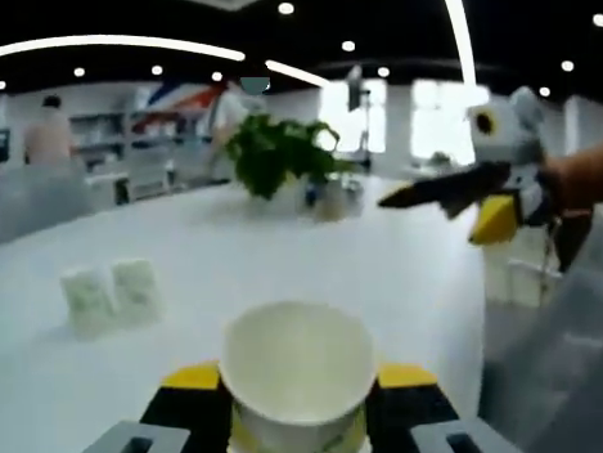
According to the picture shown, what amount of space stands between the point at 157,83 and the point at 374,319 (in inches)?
236.02

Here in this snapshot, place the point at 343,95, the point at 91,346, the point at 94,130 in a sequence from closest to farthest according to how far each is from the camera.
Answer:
the point at 91,346, the point at 94,130, the point at 343,95

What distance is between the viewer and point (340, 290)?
0.393m

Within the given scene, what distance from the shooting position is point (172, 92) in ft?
15.837

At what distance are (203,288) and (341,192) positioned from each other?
1.553 ft

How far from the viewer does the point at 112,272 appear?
0.255 metres

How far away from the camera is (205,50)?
3361mm

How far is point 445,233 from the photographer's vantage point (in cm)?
67.5

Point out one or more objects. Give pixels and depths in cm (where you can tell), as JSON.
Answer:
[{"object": "potted green plant", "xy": [282, 152], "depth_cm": 67.2}, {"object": "small container", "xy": [329, 196], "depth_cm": 73.6}, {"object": "white paper cup", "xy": [296, 375]}]

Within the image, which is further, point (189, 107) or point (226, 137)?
point (189, 107)

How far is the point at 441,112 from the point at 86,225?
5685 mm

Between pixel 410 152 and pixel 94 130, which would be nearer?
pixel 94 130

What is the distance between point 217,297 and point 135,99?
5.555 meters

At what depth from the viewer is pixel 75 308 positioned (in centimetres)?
22.4

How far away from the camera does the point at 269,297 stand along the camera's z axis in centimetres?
36.6

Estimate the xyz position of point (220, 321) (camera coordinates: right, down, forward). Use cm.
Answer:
(-9.8, 11.4, 30.9)

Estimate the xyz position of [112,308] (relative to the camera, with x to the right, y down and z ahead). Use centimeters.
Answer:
(-22.4, 9.3, 25.7)

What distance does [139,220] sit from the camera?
733 millimetres
